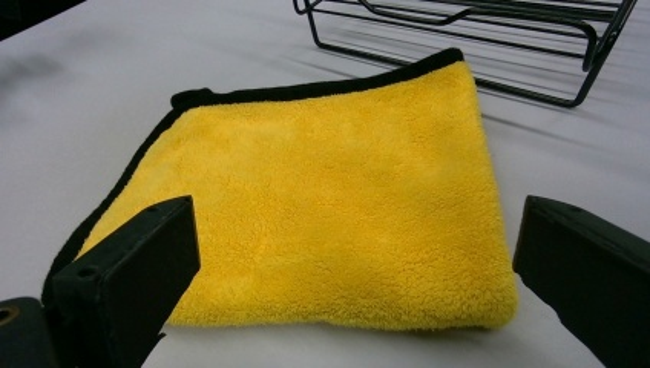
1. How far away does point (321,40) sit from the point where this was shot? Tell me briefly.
Around 293 millimetres.
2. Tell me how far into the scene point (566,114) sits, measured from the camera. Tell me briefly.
187 millimetres or so.
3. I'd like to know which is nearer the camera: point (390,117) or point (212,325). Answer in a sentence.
Point (212,325) is closer to the camera.
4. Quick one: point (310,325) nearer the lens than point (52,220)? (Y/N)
Y
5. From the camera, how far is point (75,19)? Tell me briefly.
Somewhere near 469 millimetres.
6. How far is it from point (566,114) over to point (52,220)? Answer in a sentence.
It comes to 323 millimetres.
